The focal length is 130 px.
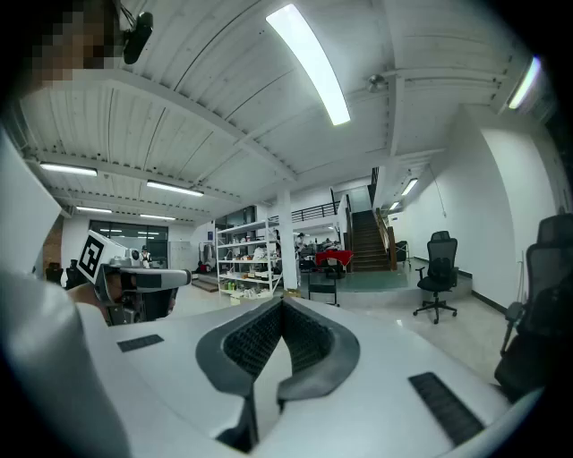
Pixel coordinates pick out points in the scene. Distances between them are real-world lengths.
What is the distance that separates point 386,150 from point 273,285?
3.62 m

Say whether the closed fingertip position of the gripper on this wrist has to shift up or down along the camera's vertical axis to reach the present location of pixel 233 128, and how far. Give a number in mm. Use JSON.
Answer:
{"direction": "up", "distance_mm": 1441}

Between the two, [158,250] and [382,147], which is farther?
[158,250]

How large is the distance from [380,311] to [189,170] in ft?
14.34

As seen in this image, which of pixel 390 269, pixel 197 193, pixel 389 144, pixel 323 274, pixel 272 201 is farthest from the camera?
pixel 272 201

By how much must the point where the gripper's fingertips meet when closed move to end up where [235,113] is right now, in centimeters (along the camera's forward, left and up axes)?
(117.9, 58.5, 151.3)

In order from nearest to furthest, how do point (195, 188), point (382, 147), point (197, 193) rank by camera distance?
point (382, 147), point (197, 193), point (195, 188)

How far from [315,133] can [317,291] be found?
8.506 feet

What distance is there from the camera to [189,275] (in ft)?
0.58

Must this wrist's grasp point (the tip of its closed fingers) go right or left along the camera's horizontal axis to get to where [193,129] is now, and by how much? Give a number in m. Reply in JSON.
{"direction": "left", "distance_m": 1.210}

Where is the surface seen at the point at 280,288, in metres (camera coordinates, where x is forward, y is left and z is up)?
(3.182, 0.066, -1.391)

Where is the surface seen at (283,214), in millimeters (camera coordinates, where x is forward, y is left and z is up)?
(3085, 1, 411)

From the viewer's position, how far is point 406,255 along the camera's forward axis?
11.104 feet

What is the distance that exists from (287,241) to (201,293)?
326.2 cm

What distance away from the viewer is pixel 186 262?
17.375 feet

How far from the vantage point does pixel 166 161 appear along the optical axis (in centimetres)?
180.7

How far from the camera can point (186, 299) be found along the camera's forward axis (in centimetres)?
310.1

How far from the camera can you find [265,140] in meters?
1.85

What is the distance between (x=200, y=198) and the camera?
142.36 inches

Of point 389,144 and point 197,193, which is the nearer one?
point 389,144

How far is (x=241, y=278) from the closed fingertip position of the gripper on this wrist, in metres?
3.24

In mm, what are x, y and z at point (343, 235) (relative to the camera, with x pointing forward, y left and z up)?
(4164, -1944, -118)

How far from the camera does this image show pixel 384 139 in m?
1.73

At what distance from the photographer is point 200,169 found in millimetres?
2300

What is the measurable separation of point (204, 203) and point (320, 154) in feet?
12.54

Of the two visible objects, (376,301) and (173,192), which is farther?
(173,192)

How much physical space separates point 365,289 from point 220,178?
384.2 centimetres
